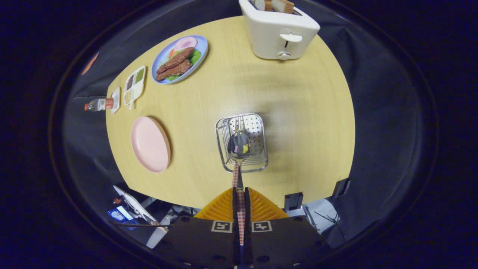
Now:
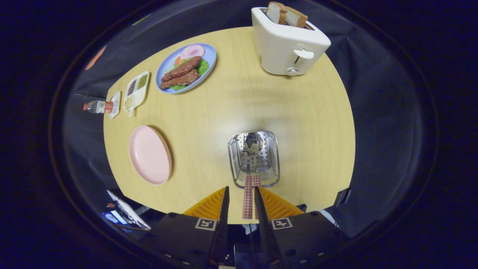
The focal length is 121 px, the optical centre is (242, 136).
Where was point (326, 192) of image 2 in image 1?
[324, 181]
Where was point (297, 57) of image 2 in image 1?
[286, 41]
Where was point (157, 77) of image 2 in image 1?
[153, 70]
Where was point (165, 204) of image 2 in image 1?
[167, 192]
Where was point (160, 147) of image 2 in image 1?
[158, 135]
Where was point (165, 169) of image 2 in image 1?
[164, 156]
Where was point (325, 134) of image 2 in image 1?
[322, 119]
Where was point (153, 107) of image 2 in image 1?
[151, 98]
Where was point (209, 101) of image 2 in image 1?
[202, 88]
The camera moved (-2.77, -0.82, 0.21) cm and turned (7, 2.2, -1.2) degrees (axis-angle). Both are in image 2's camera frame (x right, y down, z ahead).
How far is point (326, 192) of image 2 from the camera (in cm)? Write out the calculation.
Same point in image 1: (324, 181)
Lens distortion: too large to triangulate
Depth by eye ≈ 28.1 cm
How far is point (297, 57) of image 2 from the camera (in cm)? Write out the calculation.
Same point in image 1: (286, 41)
Lens distortion: too large to triangulate
Depth by eye ≈ 15.9 cm
